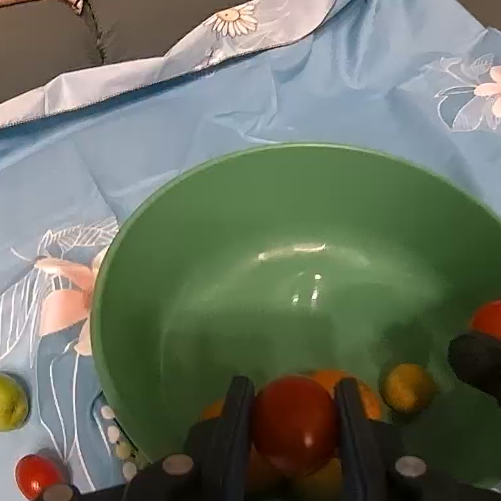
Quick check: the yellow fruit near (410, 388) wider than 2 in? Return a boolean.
False
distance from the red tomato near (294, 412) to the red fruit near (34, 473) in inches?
5.7 in
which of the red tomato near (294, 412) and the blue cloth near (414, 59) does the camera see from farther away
The blue cloth
